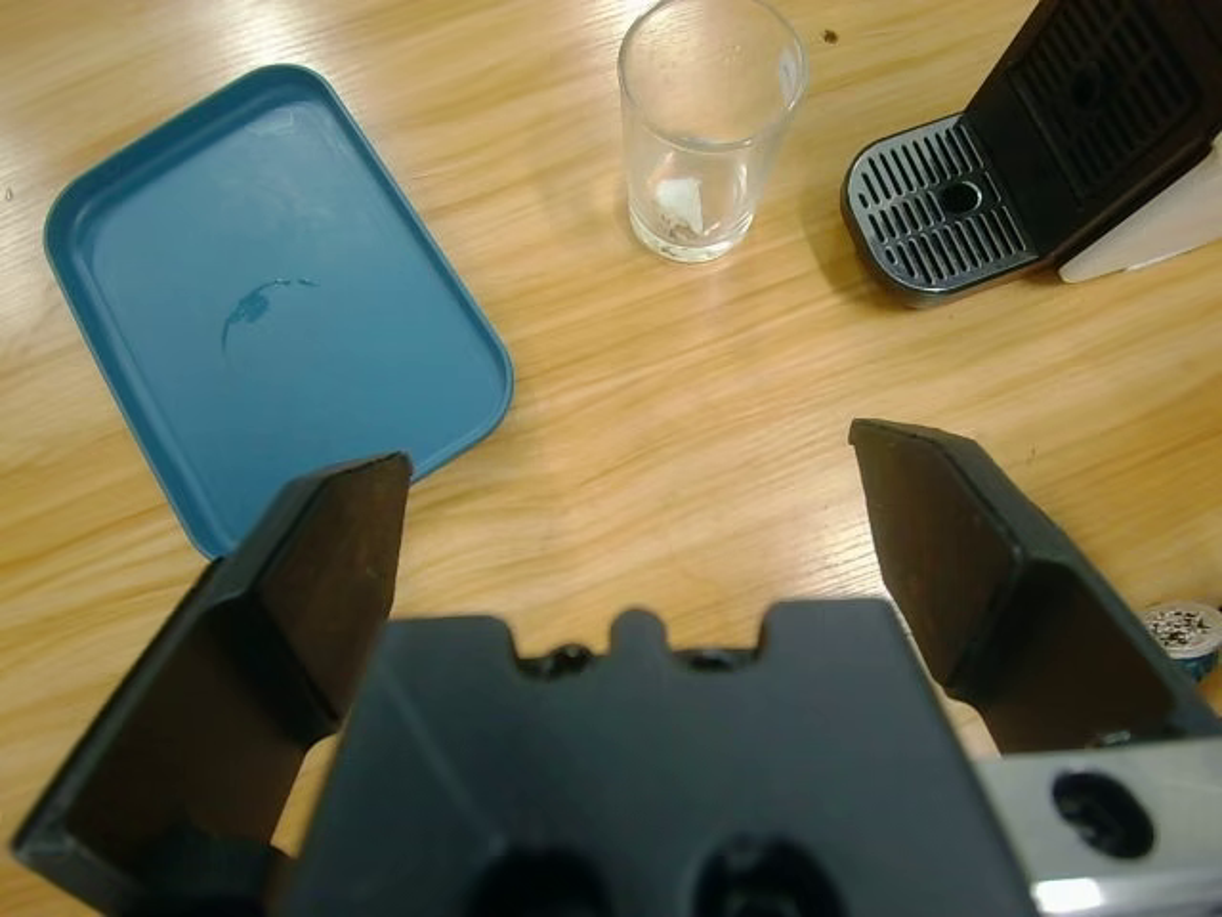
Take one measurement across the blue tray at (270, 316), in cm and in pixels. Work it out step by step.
Actual size: about 17.3 cm
Edges: (119, 407), (421, 222)
Size in the image = sqrt((421 - 119)^2 + (407 - 222)^2) = 354 px
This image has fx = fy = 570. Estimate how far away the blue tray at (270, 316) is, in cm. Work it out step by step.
Distance = focal length * actual size / size in the image = 570 * 17.3 / 354 = 27.9 cm
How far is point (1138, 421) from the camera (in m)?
0.28
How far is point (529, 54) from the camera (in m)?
0.31
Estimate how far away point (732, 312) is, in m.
0.29
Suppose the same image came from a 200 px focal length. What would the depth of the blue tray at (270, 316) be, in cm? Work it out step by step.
Distance = focal length * actual size / size in the image = 200 * 17.3 / 354 = 9.8 cm
